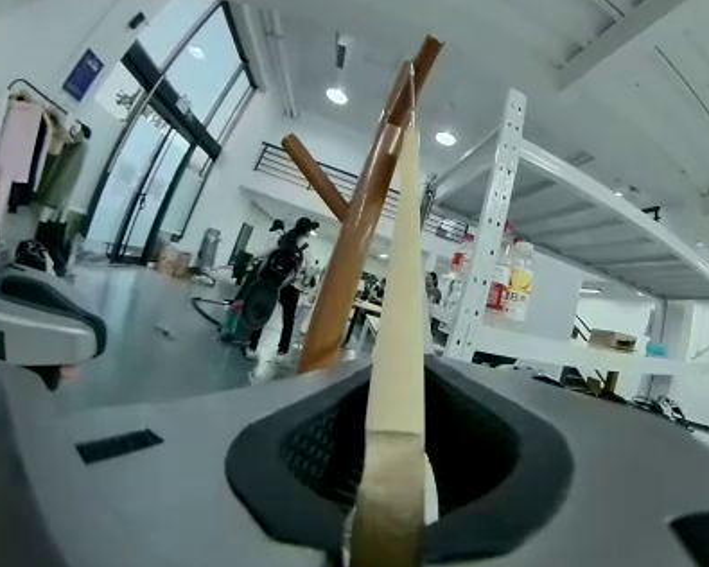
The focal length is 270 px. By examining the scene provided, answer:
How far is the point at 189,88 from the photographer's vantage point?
3530 mm

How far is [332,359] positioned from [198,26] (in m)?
5.232

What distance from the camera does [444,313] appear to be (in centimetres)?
67.9

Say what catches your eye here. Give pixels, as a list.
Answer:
- hanger [354, 243]

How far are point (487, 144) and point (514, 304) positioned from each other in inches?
16.26

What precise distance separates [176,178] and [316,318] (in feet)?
18.097

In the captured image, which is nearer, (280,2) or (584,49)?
(584,49)

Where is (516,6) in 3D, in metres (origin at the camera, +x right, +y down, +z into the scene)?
(0.702, -1.262, 0.689)

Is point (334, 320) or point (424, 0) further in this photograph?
point (424, 0)

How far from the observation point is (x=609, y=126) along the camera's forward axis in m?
1.076

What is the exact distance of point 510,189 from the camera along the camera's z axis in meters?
0.470

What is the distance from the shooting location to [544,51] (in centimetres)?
84.8

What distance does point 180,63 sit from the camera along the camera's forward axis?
305.5 cm

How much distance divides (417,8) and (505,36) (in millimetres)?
495

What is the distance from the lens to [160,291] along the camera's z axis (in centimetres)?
365.9

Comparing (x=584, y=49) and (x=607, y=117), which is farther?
(x=607, y=117)

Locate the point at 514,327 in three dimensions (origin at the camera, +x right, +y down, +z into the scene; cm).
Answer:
(32.1, 10.3, 50.5)

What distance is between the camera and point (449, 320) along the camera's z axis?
62.8 centimetres
